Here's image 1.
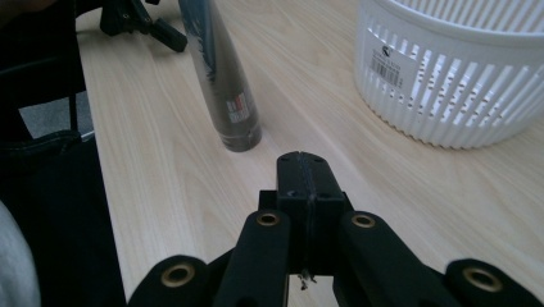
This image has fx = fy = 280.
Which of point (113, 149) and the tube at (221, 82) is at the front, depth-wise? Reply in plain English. The tube at (221, 82) is in front.
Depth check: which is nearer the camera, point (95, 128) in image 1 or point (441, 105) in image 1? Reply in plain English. Looks like point (441, 105) in image 1.
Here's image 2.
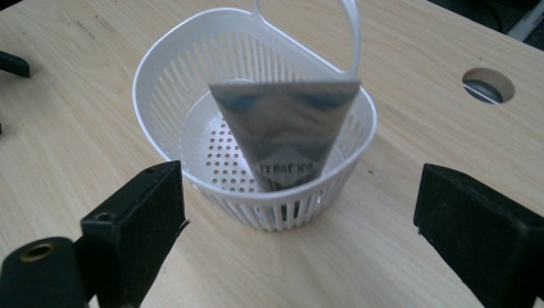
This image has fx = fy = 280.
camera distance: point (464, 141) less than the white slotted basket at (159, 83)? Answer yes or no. No
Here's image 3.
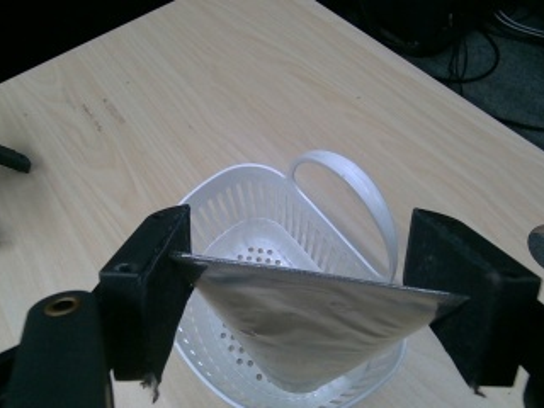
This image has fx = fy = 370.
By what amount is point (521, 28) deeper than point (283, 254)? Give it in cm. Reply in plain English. by 115.4 centimeters
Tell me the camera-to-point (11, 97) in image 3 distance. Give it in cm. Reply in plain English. Somewhere near 44.6 centimeters.
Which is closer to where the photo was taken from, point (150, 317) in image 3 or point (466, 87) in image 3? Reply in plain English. Going with point (150, 317) in image 3.
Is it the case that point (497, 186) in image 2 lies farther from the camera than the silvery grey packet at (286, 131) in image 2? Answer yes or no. Yes
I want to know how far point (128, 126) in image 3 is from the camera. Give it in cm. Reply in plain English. Around 41.4 centimeters.
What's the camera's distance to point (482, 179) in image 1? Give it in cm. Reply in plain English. 19.9 centimeters, roughly.
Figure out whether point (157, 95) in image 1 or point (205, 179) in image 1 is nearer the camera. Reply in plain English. Point (205, 179) in image 1, by the look of it.
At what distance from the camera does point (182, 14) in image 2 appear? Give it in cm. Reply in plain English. It's about 37.3 centimeters away.
